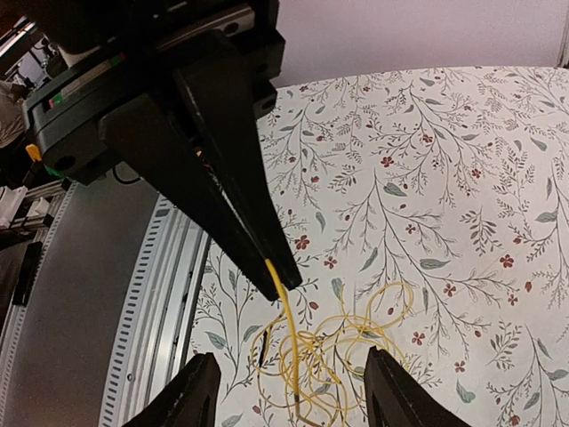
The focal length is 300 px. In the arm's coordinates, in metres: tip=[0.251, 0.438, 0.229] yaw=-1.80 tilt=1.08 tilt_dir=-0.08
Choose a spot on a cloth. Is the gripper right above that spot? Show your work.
Cloth: pixel (423, 178)
Spot straight below the gripper: (351, 385)
Error right in the image ≈ 0.127 m
Error up in the image ≈ 0.235 m
Image right, in the arm's axes = (cos(yaw), sin(yaw)) = (cos(-1.80), sin(-1.80)) = (-0.227, -0.974)
Image up, in the arm's axes = (-sin(yaw), cos(yaw)) = (0.974, -0.227)
Move = error right × image right + error up × image up = 0.127 × (-0.227, -0.974) + 0.235 × (0.974, -0.227) = (0.200, -0.177) m
Goal = tip + move = (0.251, 0.438) + (0.200, -0.177) = (0.451, 0.261) m
Length of the move = √(0.200² + (-0.177)²) = 0.267 m
Lined up (within 0.02 m)? 0.267 ≥ 0.02, so no
